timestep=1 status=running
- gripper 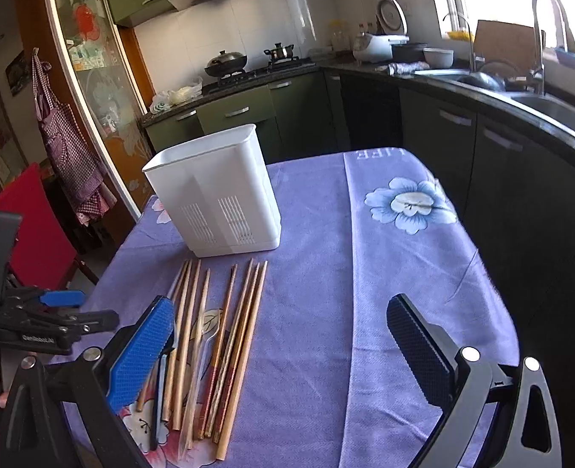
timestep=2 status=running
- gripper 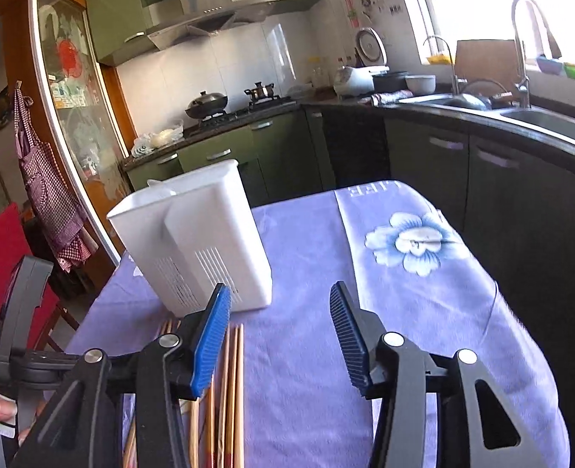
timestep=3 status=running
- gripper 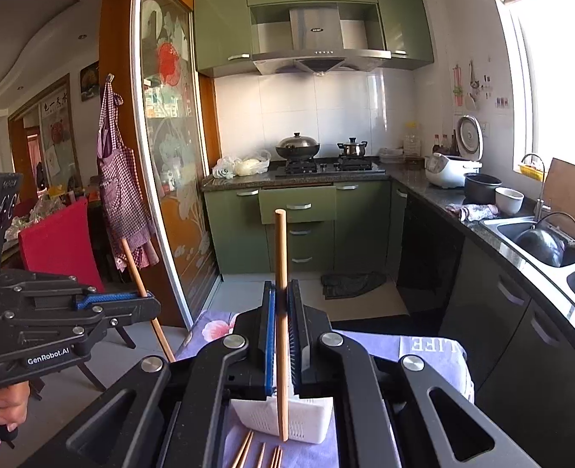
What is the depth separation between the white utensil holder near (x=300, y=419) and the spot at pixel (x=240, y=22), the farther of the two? About 110.1 centimetres
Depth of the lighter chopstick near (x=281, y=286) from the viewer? About 12.1 centimetres
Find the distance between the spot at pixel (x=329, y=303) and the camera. About 172.4 centimetres
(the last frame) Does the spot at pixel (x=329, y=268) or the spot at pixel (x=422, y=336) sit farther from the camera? The spot at pixel (x=329, y=268)
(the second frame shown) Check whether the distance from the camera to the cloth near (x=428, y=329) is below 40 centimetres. Yes
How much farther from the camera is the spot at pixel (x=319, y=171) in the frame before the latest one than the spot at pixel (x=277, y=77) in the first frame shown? 37.7 centimetres
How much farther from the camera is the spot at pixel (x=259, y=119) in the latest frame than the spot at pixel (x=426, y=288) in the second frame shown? 176.6 centimetres
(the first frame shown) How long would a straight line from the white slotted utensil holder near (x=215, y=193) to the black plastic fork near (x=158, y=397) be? About 24.1 centimetres
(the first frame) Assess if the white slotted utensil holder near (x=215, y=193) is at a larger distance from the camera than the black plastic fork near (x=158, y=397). Yes
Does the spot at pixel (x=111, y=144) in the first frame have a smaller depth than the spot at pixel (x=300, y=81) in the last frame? Yes
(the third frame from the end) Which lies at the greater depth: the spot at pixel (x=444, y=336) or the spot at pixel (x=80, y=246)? The spot at pixel (x=80, y=246)
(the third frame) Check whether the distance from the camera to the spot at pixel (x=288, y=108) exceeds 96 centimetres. Yes
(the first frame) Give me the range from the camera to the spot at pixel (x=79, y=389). About 4.8 centimetres
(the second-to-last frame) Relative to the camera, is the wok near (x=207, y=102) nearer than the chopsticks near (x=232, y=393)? No
